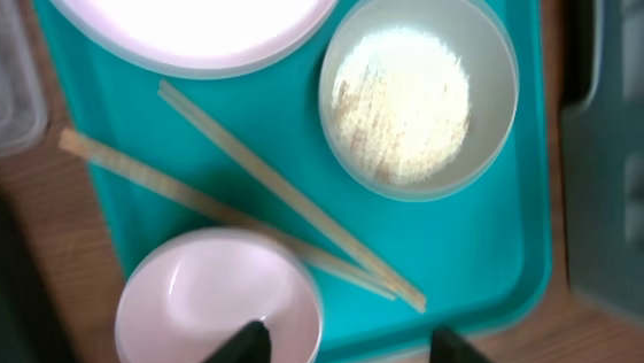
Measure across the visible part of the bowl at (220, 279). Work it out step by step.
Physical size ≈ 11.8 cm
Opposite edges: (118, 307), (321, 325)
Size in the image = √((321 - 118)² + (325 - 307)²) = 204 px
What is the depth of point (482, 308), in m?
0.302
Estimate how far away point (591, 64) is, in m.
0.247
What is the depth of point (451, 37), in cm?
24.0
